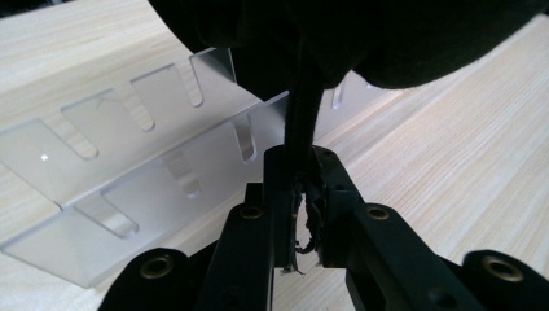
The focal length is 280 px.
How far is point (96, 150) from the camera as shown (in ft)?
0.58

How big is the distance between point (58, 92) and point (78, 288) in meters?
0.19

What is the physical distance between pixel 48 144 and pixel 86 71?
16.4 centimetres

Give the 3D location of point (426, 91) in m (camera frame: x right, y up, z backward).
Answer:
(0.144, 0.061, -0.265)

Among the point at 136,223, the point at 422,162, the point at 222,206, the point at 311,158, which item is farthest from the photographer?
the point at 422,162

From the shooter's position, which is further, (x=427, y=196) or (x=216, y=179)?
(x=427, y=196)

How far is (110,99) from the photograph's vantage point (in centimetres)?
15.9

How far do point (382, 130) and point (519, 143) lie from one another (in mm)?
110

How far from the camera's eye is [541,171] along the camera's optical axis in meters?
0.21

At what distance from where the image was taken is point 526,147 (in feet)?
0.74

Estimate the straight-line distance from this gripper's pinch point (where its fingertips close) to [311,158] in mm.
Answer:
12

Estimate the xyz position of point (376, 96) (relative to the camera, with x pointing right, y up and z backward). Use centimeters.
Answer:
(9.0, 5.2, -24.8)

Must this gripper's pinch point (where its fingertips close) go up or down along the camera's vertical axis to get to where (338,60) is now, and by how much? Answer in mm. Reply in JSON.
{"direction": "up", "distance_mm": 27}

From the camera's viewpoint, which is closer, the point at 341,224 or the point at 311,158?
the point at 341,224

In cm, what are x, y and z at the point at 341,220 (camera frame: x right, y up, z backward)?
(1.9, -1.8, -7.9)

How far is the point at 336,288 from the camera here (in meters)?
0.16

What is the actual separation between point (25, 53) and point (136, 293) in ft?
1.22

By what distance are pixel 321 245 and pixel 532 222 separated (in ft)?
0.63

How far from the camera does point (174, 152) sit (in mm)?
129

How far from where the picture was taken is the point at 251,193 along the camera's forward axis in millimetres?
91

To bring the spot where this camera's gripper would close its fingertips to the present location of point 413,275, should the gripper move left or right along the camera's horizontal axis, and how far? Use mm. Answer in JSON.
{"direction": "right", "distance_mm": 16}

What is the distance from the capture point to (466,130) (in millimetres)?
236

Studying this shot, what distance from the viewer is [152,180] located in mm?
130

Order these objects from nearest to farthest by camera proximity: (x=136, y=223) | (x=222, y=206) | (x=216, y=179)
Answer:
(x=136, y=223) → (x=216, y=179) → (x=222, y=206)

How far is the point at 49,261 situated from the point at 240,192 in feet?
0.35

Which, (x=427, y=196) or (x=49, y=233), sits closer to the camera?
(x=49, y=233)

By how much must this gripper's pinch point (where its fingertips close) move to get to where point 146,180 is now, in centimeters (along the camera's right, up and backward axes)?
(-6.8, -0.4, -1.4)
